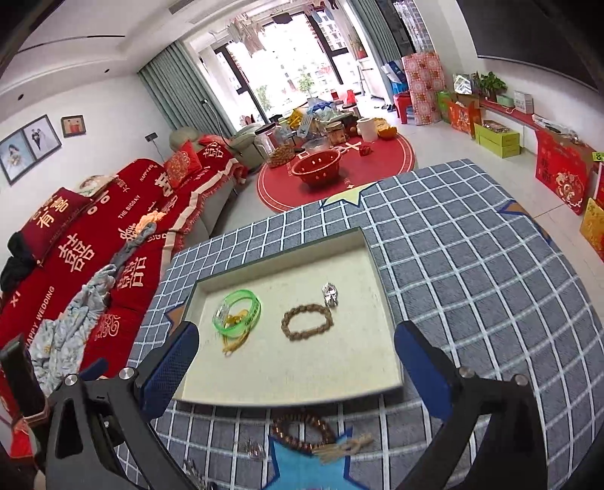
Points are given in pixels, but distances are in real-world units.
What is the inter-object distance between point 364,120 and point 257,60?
153.76 inches

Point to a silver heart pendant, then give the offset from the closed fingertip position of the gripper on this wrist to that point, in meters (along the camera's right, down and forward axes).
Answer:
[330,293], offset (0.042, 0.008, 0.151)

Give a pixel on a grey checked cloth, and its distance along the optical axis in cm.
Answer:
[491, 282], 19.2 cm

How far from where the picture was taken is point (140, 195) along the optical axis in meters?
1.636

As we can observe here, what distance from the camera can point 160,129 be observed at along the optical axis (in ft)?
8.116

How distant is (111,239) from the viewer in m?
1.264

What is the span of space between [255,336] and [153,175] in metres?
2.250

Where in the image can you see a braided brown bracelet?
[308, 321]

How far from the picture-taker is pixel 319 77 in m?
3.411

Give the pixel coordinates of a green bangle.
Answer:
[237, 313]

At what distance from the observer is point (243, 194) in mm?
2242

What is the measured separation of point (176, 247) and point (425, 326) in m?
1.233

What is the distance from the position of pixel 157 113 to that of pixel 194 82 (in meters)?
0.701

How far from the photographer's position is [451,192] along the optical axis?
0.314 metres

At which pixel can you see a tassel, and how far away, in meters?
(333, 451), 0.151 meters

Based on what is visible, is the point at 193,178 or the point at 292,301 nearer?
the point at 292,301

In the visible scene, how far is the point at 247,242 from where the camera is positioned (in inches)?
18.20

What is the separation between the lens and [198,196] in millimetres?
1500

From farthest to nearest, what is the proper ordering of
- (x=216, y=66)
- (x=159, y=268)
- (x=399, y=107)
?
(x=216, y=66), (x=399, y=107), (x=159, y=268)

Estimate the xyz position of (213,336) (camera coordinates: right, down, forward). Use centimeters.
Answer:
(-12.2, 11.7, 31.5)

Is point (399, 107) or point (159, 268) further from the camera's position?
point (399, 107)

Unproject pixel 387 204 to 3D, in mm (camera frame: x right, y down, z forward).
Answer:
(154, -89, 360)

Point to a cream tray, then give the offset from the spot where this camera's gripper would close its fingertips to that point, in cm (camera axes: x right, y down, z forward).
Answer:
(287,381), offset (-1.0, 9.7, 9.6)
